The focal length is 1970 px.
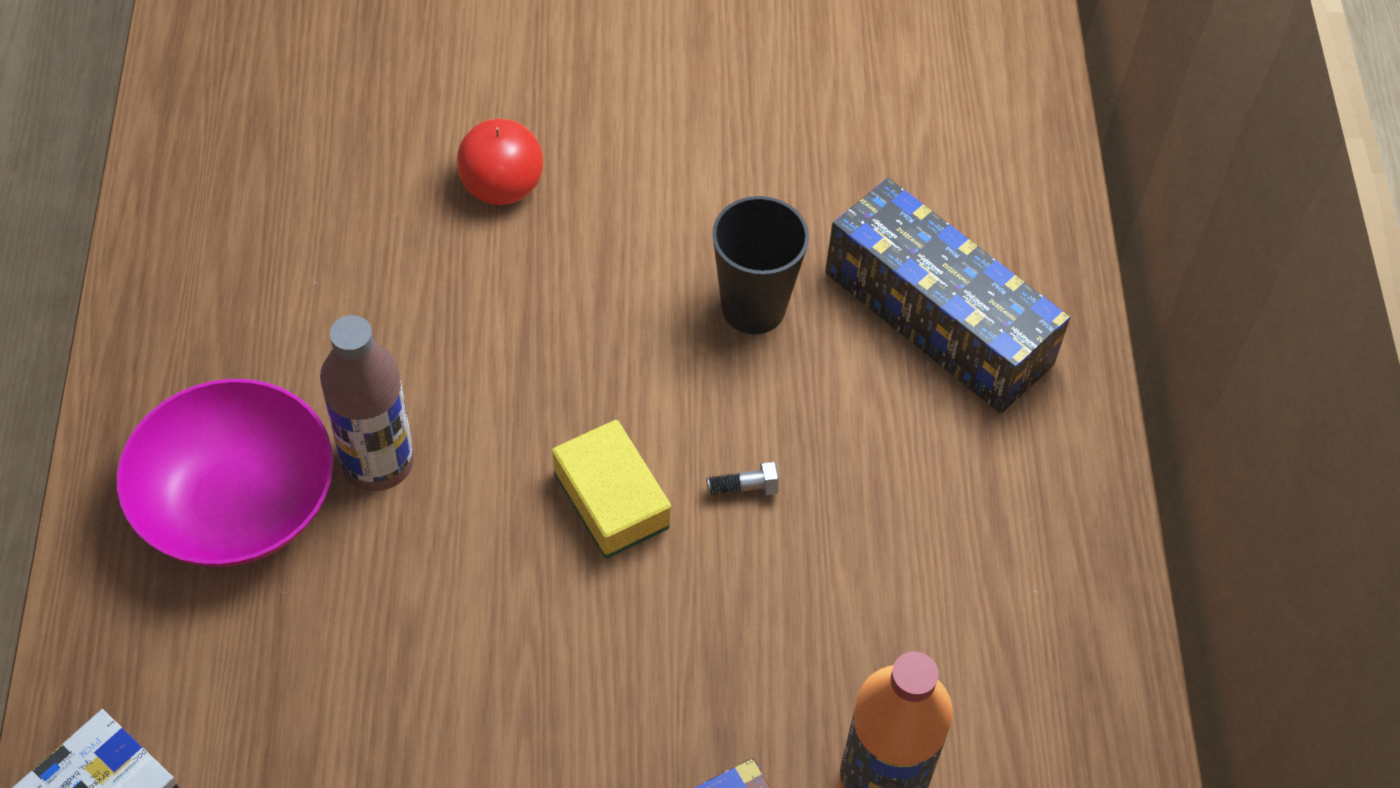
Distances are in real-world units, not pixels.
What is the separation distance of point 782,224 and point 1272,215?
0.413 meters

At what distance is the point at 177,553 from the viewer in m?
1.500

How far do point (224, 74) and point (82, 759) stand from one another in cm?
67.0

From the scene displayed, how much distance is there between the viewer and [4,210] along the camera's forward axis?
2.485 metres

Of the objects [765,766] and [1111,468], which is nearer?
[765,766]

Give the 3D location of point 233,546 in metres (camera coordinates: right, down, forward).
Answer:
(-0.361, 0.118, 1.530)

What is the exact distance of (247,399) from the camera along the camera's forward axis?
1.570m

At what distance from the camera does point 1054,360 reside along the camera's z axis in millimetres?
1640

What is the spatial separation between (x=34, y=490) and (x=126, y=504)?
84.0 centimetres

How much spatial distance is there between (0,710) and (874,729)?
3.926 feet

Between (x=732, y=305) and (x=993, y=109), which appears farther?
(x=993, y=109)

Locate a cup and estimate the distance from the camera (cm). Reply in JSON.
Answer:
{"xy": [758, 247], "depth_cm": 164.8}

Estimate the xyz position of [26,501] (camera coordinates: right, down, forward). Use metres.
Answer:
(-0.773, 0.123, 2.266)

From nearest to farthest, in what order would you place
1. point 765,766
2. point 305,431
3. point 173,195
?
point 765,766
point 305,431
point 173,195

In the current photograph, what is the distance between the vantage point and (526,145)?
1.679m

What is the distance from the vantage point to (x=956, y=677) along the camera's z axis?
1.497 m

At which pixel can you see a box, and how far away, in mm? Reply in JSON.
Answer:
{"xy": [945, 294], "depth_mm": 1597}

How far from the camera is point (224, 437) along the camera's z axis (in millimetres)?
1576

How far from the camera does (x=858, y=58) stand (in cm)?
182.5
